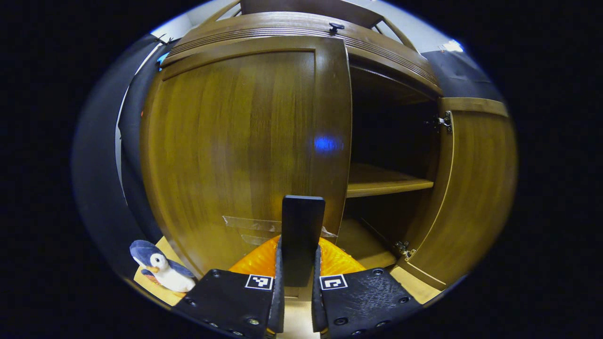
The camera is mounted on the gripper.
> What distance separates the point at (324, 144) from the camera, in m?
It's about 0.123 m away.
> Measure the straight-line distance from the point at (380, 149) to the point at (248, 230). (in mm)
Around 427 mm, point to point.
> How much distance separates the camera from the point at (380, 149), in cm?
The camera is 41.0 cm from the point at (380, 149).
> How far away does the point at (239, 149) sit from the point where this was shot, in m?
Roughly 0.123 m.
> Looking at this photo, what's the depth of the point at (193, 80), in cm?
Somewhere near 10.1 cm.
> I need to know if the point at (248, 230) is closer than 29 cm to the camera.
Yes.
